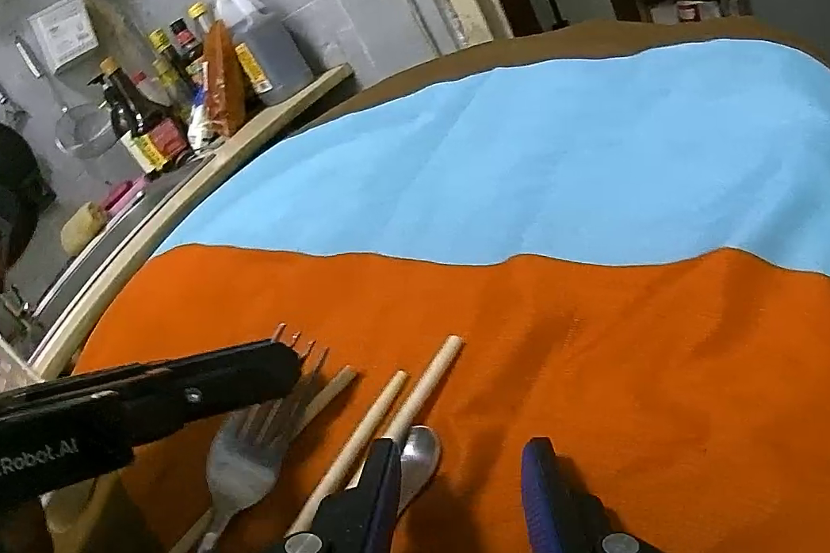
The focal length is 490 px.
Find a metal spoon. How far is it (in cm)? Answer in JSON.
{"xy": [422, 451], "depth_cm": 13.6}
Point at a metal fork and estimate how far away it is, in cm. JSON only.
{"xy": [250, 444], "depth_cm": 15.6}
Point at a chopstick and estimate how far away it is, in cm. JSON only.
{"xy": [440, 365], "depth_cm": 15.4}
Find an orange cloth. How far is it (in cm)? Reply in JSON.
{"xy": [726, 398], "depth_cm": 10.8}
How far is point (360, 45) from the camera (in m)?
0.642
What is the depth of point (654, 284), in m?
0.137
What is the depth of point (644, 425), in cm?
11.5
